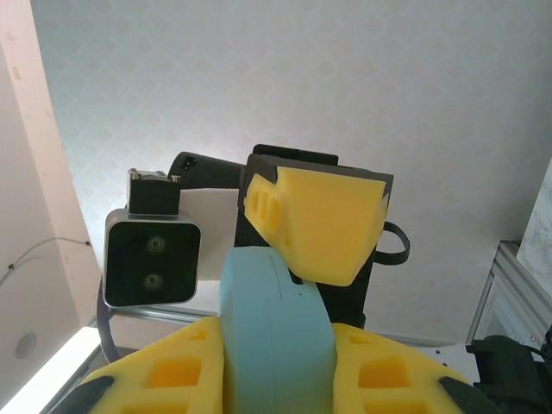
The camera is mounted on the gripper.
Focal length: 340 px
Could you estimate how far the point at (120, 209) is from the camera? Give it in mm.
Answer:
160 millimetres
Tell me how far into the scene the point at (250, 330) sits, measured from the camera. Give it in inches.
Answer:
3 inches
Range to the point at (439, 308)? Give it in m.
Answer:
0.76 metres
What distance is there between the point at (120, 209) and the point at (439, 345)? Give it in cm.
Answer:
85 centimetres
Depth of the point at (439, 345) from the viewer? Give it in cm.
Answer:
79 centimetres
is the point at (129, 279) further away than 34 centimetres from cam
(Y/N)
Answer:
N
